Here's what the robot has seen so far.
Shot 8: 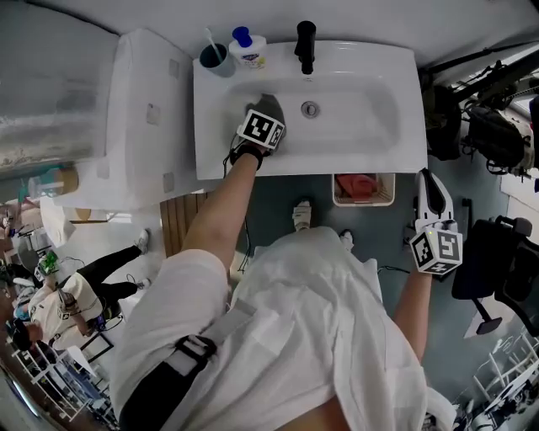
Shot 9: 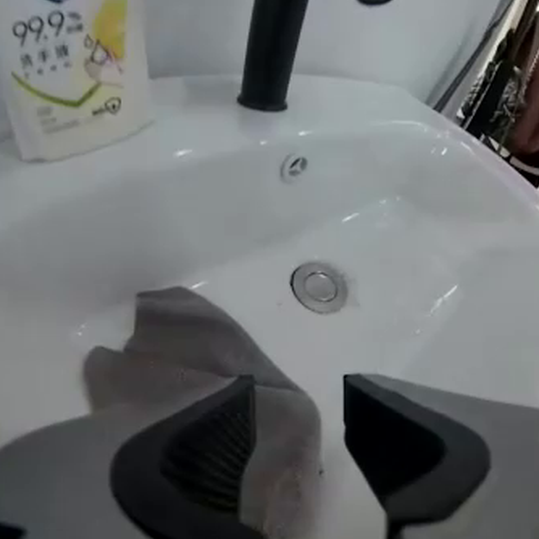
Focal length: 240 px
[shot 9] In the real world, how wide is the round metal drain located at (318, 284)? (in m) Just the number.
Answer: 0.057
